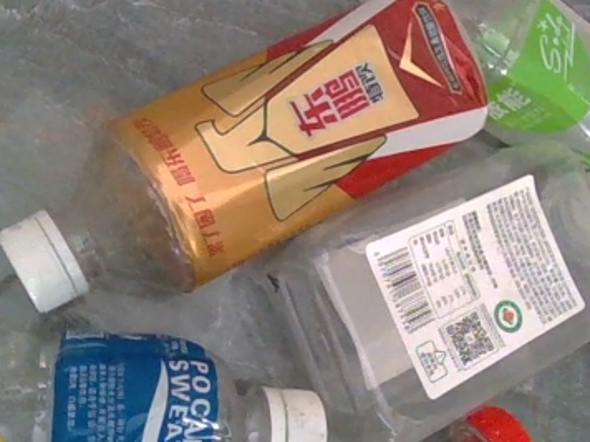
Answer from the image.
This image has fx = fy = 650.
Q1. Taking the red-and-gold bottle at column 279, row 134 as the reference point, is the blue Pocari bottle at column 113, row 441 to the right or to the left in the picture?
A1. left

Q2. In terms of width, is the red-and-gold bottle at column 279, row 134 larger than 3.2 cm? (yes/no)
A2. yes

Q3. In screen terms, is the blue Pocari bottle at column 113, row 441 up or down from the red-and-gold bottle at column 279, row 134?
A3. down

